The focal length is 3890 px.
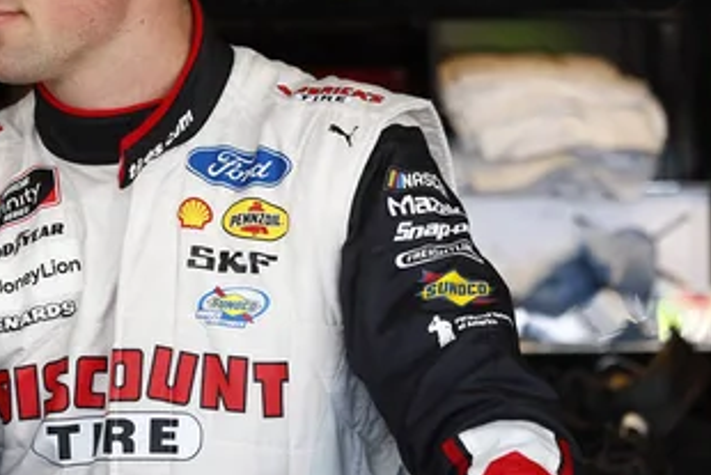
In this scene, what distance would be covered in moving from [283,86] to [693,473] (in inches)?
100

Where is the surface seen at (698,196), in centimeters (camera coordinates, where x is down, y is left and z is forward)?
(-9, -73, 831)

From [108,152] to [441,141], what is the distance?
370 millimetres

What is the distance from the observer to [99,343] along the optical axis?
4.01 m

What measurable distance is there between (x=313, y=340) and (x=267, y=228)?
0.45 feet

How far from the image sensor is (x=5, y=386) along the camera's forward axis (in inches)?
158

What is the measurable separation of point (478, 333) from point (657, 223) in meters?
4.63

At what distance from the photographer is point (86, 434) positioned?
3989mm

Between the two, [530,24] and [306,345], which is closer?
[306,345]

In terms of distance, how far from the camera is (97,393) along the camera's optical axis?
4.00 m

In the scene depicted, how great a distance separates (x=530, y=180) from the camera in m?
8.11

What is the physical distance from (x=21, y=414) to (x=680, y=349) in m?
3.19

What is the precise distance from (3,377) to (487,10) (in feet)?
12.7

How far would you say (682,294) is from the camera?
8.28 metres

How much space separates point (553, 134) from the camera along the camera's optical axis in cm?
814

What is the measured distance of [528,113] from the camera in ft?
26.9

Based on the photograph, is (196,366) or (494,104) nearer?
(196,366)

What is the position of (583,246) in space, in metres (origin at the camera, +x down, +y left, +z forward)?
(0.02, -0.48, 8.14)

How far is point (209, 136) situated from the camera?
13.5 feet

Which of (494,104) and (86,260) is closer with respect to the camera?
(86,260)

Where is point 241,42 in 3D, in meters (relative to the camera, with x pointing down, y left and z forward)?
(-0.39, 0.23, 7.80)
